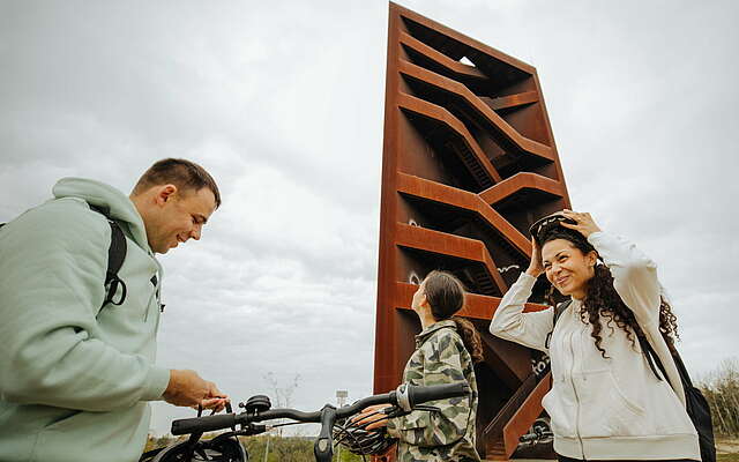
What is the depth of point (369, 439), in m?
2.252
